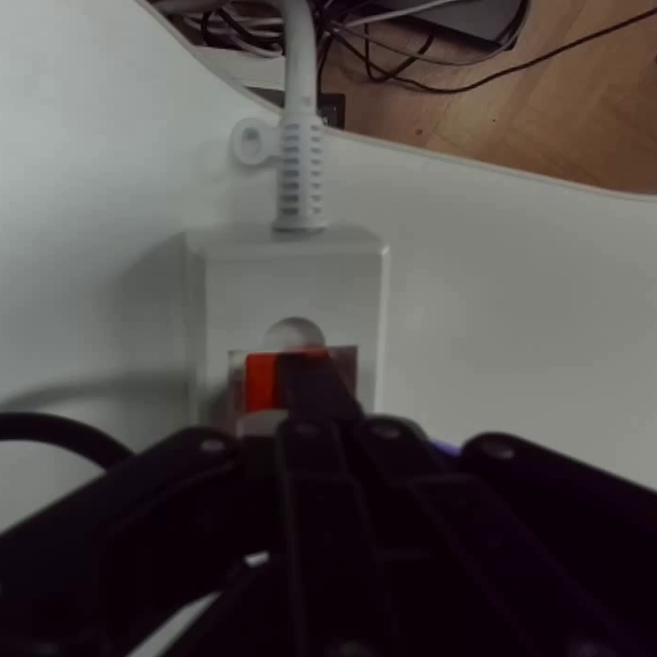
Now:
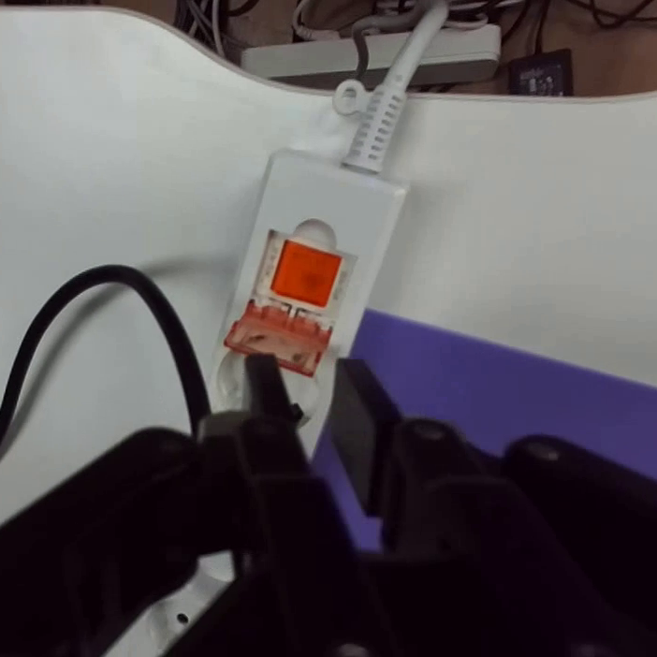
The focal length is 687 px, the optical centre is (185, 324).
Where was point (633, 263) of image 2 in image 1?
[620, 377]
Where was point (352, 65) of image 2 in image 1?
hidden
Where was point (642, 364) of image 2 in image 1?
hidden
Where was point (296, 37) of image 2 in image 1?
hidden
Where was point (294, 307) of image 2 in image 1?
hidden
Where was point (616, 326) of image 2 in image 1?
[592, 441]
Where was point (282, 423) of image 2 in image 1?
on the gripper
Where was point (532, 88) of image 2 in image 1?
hidden
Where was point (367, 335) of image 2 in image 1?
hidden
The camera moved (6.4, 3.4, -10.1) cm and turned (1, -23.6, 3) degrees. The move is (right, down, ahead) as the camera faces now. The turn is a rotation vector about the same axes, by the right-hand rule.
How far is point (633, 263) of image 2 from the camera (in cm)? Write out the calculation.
Match in image 1: (620, 377)
Lens distortion: small
With the camera's turn undone = (620, 377) rotated by (-1, 23.6, -3) degrees = (1207, 375)
Disparity in x = 1207 − 633 = 574 px
Pixels from centre = 1207 − 185 = 1022 px
Depth = (focal length × move right − pixels from centre × move ahead) / disparity = (687 × 6.4 − 1022 × (-10.1)) / 574 = (4396.8 − (-10322.2)) / 574 = 14719 / 574 = 25.6 cm
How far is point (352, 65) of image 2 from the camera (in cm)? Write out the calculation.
Match in image 1: hidden, so can't triangulate
Depth by eye ≈ 89.9 cm
